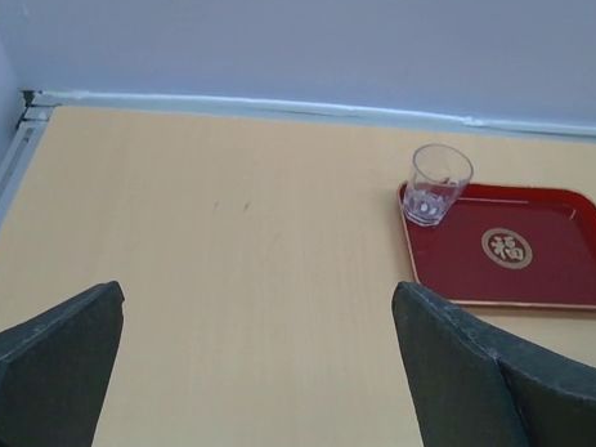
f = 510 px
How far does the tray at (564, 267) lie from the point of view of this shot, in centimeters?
54.9 centimeters
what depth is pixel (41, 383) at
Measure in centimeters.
9.7 centimeters
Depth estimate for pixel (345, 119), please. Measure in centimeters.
69.3 centimeters
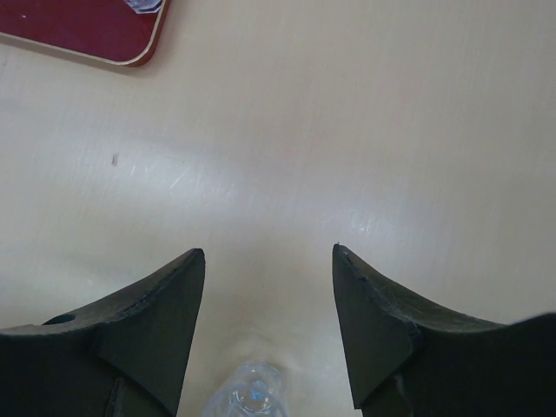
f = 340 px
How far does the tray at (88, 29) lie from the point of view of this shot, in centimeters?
32.6 centimeters
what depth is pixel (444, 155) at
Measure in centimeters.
29.8 centimeters
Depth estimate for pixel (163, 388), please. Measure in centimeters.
9.7 centimeters
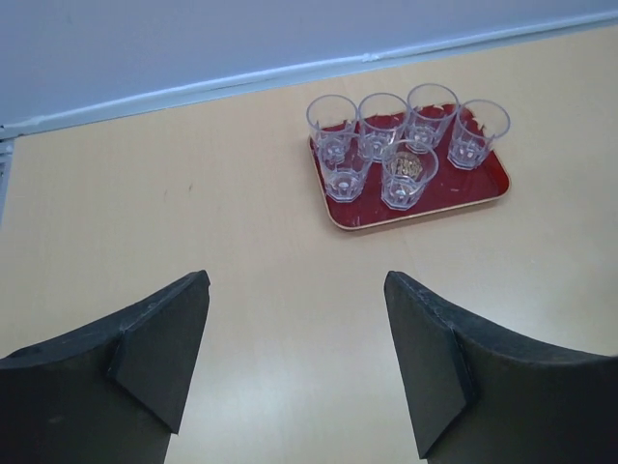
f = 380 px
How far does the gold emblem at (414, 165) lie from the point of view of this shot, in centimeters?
50.7 centimeters
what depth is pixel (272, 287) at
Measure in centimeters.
44.0 centimeters
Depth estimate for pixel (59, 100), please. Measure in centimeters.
57.3 centimeters
